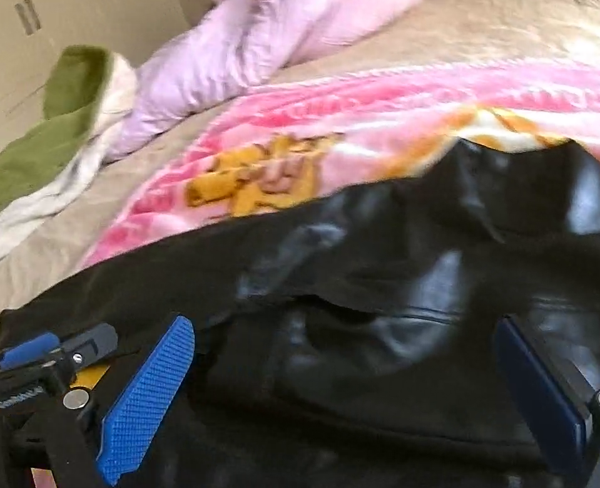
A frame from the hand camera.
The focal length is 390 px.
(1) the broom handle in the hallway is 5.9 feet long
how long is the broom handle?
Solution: the broom handle is 5.9 feet long.
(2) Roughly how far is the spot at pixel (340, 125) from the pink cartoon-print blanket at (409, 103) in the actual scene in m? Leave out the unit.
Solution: 0.103
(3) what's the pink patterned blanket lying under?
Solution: the black leather jacket
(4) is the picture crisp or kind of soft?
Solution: kind of soft and blurry
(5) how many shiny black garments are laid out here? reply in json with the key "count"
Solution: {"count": 1}
